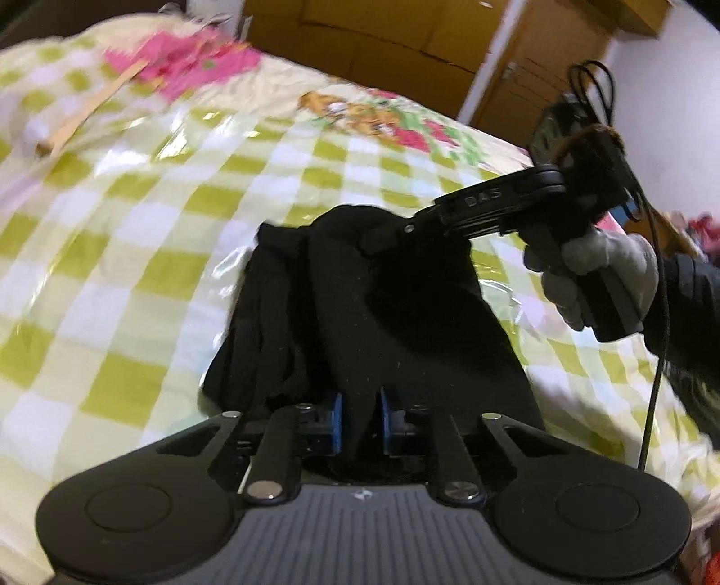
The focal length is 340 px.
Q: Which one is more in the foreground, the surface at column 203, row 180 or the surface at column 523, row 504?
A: The surface at column 523, row 504.
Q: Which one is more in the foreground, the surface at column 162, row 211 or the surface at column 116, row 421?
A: The surface at column 116, row 421.
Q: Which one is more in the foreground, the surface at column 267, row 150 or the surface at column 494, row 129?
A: The surface at column 267, row 150.
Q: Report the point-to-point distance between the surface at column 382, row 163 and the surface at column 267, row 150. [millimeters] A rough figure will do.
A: 182 mm.
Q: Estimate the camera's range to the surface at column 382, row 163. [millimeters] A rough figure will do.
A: 504 mm.
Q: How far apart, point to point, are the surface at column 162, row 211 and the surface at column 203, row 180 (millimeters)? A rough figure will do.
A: 75 mm.
